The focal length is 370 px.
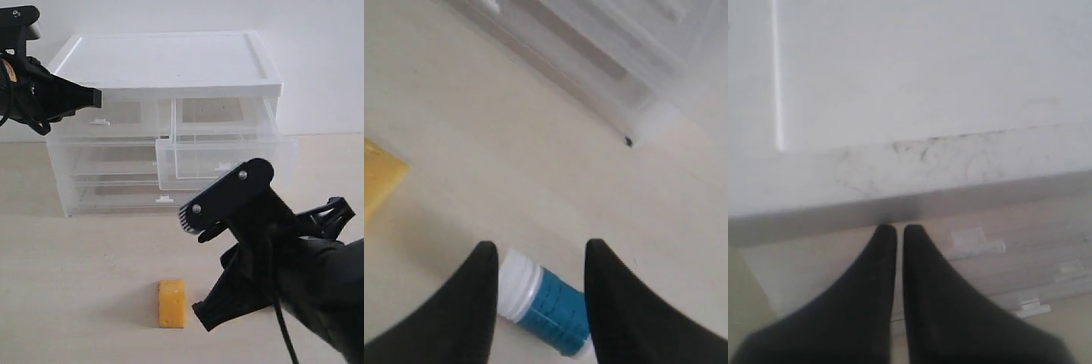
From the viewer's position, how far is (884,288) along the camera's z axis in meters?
0.081

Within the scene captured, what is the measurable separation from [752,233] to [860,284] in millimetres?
51

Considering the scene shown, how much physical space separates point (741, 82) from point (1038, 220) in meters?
0.131

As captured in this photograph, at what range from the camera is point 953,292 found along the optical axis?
0.075 meters

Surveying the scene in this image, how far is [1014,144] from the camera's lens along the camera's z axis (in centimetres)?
12.1

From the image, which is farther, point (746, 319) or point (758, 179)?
point (746, 319)

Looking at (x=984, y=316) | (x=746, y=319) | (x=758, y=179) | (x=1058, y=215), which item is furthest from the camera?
(x=746, y=319)

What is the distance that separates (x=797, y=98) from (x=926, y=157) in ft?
0.167

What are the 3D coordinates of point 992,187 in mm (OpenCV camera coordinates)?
(27, 2, 121)

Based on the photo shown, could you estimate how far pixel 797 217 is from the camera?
11.3 cm

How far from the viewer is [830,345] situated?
5.4cm

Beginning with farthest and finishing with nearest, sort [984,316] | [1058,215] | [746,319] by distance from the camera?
[746,319] > [1058,215] > [984,316]

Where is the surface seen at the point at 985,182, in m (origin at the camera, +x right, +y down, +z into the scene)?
(0.024, 0.000, 0.120)

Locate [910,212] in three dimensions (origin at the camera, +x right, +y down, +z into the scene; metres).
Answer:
(0.000, 0.010, 0.127)

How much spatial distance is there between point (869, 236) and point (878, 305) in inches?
2.59

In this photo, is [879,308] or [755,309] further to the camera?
[755,309]

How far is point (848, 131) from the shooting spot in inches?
4.98

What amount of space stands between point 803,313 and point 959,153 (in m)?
0.069

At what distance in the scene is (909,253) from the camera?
9.7 cm

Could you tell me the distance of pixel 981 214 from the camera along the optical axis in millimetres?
143

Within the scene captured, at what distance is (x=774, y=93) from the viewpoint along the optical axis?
0.427ft

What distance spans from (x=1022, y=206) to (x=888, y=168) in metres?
0.061

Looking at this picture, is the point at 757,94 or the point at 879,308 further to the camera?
the point at 757,94
